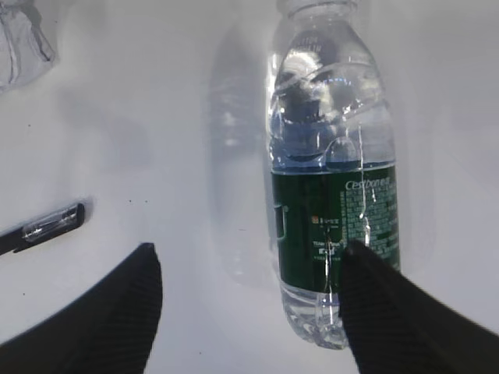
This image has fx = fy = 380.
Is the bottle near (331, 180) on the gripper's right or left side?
right
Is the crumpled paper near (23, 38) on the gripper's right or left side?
left
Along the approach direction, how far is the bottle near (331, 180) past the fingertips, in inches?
~2.0 in
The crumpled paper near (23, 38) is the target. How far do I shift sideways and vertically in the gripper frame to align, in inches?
left: 4.6 in / up: 2.1 in
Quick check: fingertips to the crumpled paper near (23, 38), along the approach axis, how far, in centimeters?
~12.0 cm
